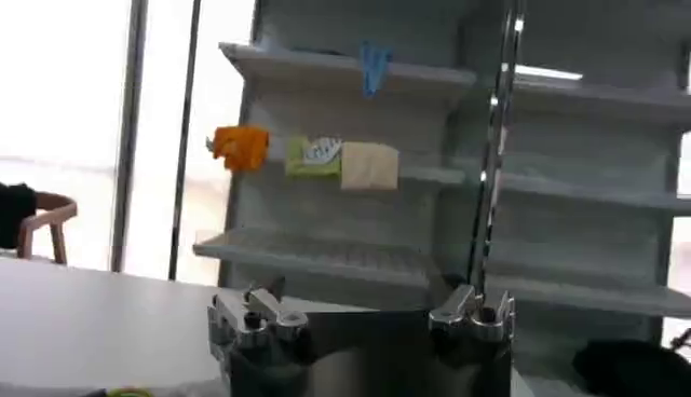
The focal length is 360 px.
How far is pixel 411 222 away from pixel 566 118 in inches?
30.97

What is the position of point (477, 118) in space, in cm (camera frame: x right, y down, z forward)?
(42.0, -28.7, 117.2)

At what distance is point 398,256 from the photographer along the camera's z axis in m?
1.420

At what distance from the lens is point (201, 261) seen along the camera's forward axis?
1.839 meters

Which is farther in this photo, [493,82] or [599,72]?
[599,72]

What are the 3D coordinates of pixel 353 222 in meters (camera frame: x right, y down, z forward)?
(0.017, 0.076, 1.578)

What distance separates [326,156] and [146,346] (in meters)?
0.843

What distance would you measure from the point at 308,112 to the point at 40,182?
5.149ft

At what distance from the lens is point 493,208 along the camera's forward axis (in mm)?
1092

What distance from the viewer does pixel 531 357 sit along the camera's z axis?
145.8 centimetres

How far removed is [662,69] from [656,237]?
0.695m

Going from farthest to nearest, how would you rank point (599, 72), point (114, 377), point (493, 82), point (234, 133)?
point (599, 72) > point (234, 133) > point (493, 82) > point (114, 377)

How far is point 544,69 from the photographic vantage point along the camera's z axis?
4.715 ft

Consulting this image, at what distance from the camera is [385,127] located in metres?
1.574

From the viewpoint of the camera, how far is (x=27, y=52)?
1.879 meters

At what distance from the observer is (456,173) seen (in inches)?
47.66

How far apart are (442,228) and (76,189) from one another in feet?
6.318

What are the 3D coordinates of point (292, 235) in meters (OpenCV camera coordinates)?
(-0.251, 0.132, 1.561)

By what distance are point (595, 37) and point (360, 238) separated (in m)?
1.246

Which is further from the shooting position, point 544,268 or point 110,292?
point 544,268

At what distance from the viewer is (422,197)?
1.557 meters

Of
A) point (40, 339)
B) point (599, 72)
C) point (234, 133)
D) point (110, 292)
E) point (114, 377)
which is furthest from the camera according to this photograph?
point (599, 72)

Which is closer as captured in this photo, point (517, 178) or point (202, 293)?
point (202, 293)
